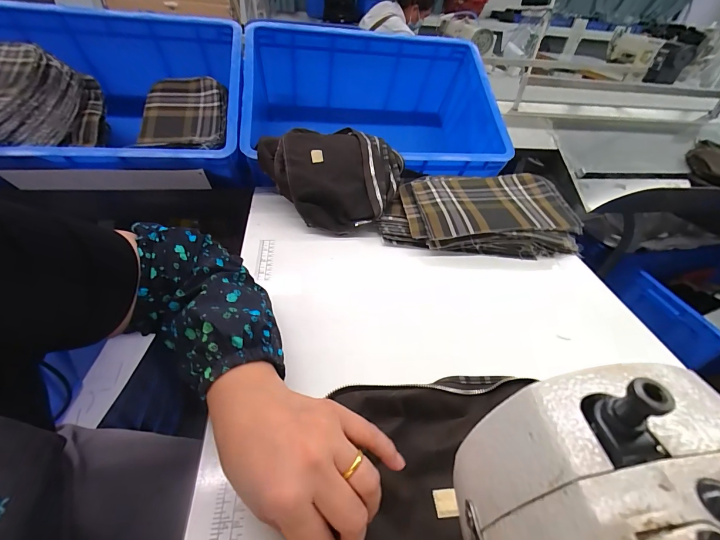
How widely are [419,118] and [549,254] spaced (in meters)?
0.558

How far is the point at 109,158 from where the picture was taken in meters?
0.518

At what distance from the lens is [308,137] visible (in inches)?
21.87

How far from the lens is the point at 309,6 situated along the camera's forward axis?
2.251 m

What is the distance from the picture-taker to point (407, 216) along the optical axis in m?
0.529

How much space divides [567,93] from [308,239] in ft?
3.363

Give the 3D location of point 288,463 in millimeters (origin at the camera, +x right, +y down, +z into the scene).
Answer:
(-43, 118, 198)

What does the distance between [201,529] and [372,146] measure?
1.781 ft

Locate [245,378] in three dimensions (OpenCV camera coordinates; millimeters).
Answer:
(-88, 83, 250)

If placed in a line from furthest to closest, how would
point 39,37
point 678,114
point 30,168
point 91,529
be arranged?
point 678,114
point 39,37
point 30,168
point 91,529

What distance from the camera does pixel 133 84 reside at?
27.15 inches

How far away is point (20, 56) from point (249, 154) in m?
0.427

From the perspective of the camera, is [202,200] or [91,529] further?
[202,200]

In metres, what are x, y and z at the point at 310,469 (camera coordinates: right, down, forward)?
(-0.030, 0.120, 0.196)

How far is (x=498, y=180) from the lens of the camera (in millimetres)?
606

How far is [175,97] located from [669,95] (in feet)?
4.917

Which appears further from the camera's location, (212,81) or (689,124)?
(689,124)

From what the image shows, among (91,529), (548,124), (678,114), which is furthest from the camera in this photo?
(678,114)

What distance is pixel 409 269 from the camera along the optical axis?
51.7 centimetres

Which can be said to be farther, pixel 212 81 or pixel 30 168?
pixel 212 81

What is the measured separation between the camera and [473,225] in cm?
50.8

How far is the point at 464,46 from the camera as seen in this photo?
2.539ft

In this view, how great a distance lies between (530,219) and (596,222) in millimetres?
886
